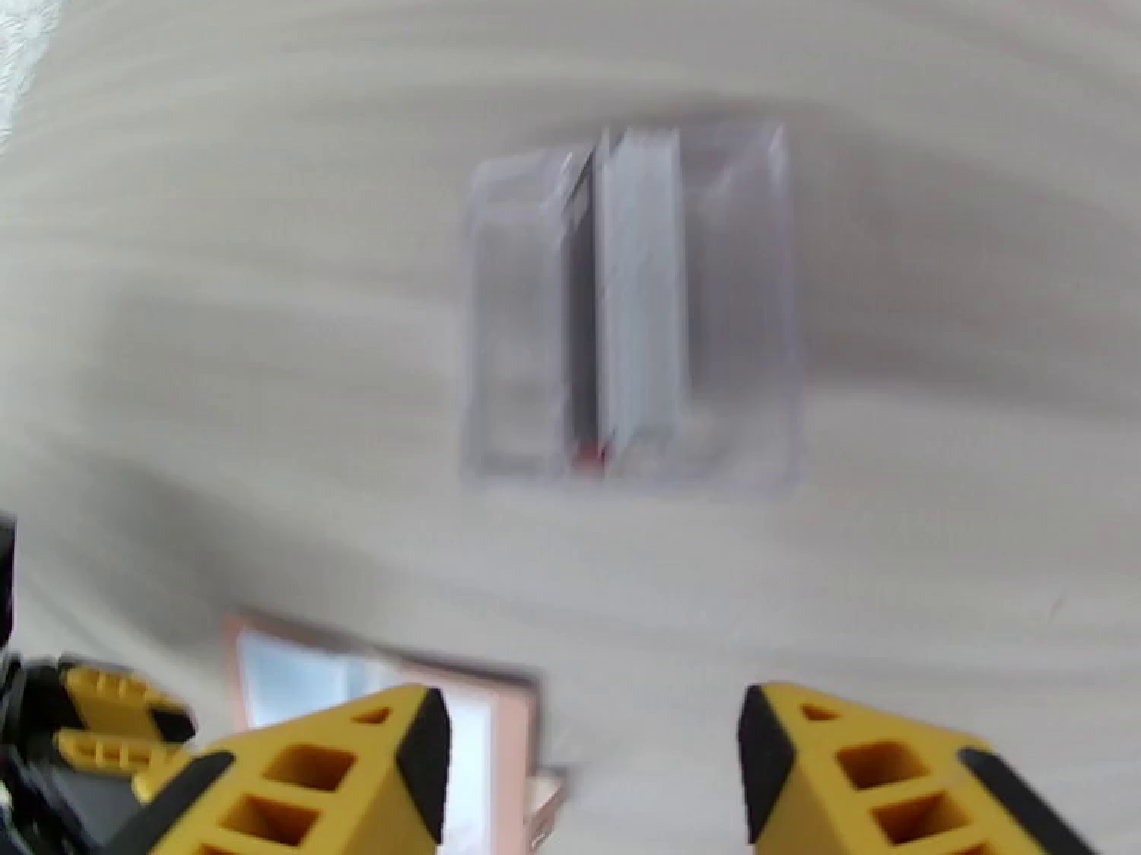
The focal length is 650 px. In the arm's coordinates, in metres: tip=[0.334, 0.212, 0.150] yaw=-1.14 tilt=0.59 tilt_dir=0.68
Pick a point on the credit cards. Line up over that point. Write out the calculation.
Credit cards: at (638, 288)
Going straight down, the gripper lands at: (677, 571)
Error right in the image: about -0.005 m
Error up in the image: about 0.084 m
Image right, in the arm's axes = (cos(yaw), sin(yaw)) = (cos(-1.14), sin(-1.14)) = (0.418, -0.909)
Image up, in the arm's axes = (-sin(yaw), cos(yaw)) = (0.909, 0.418)
Move = error right * image right + error up * image up = -0.005 * (0.418, -0.909) + 0.084 * (0.909, 0.418) = (0.074, 0.040) m
Target = tip + move = (0.334, 0.212) + (0.074, 0.040) = (0.408, 0.252) m
Distance to move = sqrt(0.074^2 + 0.040^2) = 0.084 m
Lined up to begin with (within 0.02 m)? 0.084 >= 0.02, so no
